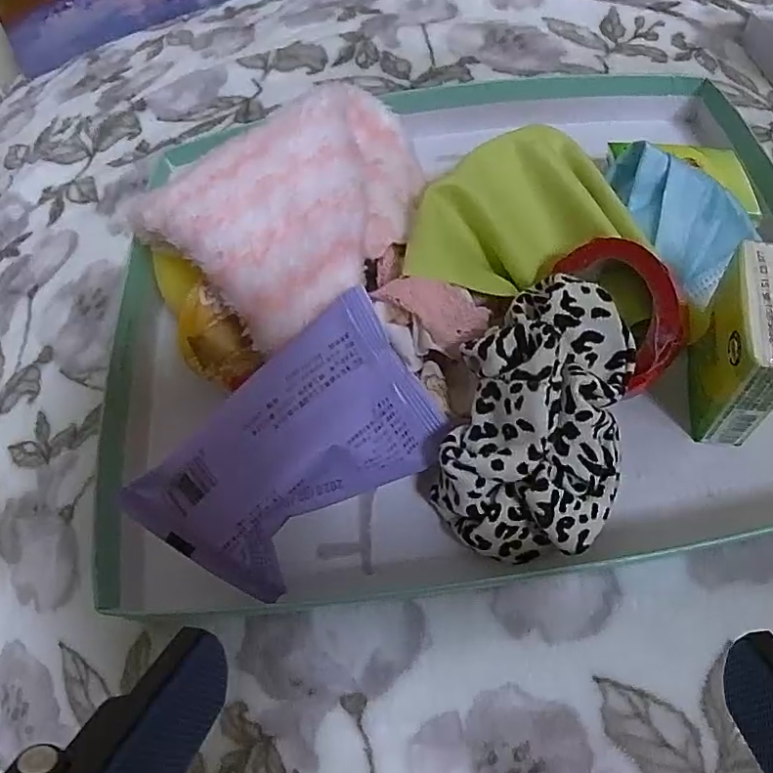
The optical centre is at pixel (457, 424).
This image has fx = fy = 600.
Q1. so where's the light blue face mask relative to the camera? x, y, z please, in centimetres, axes x right, y down, z forward.
A1. (8.2, -9.1, 20.7)

Q2. Along the camera axes (x right, y down, z forward), how far is the yellow sponge from the camera in each direction? Give signed values in centimetres.
A2. (-12.3, -7.4, 21.7)

Q3. Give me the signed offset of the purple packet from the camera along each of the axes x right, y down, z forward, in centimetres.
A3. (-5.2, -0.1, 16.5)

Q4. camera frame is x right, y down, z forward. where is the leopard-print scrunchie, in centimetres?
A4. (1.9, -1.2, 16.5)

Q5. Determine the vector, in centimetres, from the camera's origin to the green tissue pack, with components along x right, y down, z forward.
A5. (8.1, -3.2, 15.6)

